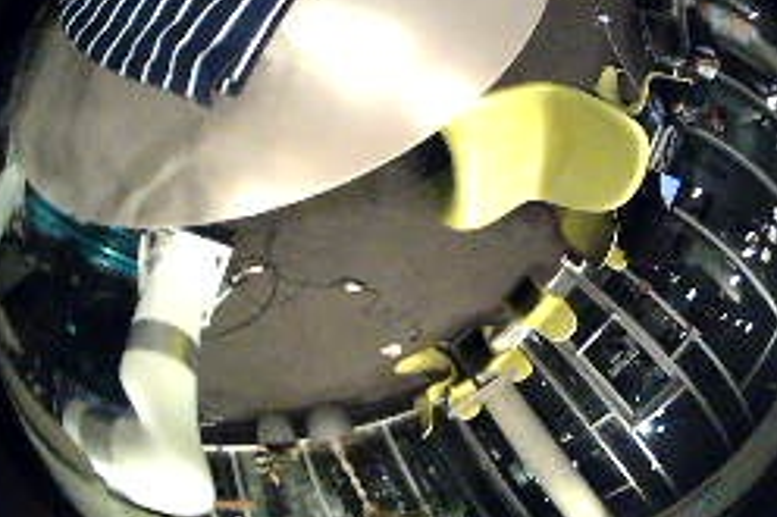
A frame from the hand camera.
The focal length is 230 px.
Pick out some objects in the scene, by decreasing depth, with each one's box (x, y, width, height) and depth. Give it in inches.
1. yellow chair: [520, 291, 60, 54]; 93.5 in
2. yellow chair: [395, 348, 66, 91]; 92.8 in
3. yellow chair: [558, 207, 62, 56]; 39.9 in
4. yellow chair: [442, 85, 207, 147]; 28.4 in

